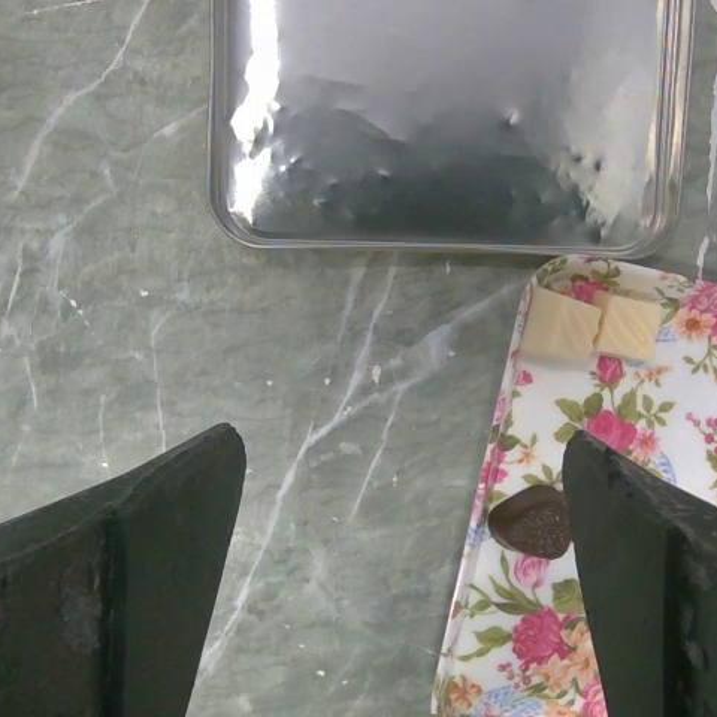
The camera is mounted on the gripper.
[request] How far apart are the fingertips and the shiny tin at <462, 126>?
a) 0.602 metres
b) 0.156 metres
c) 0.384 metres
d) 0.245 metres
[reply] b)
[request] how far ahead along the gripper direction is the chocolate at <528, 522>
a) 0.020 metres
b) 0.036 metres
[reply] b)
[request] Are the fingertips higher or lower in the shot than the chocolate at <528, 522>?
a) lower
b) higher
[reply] b)
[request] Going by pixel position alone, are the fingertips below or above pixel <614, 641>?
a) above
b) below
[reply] a)
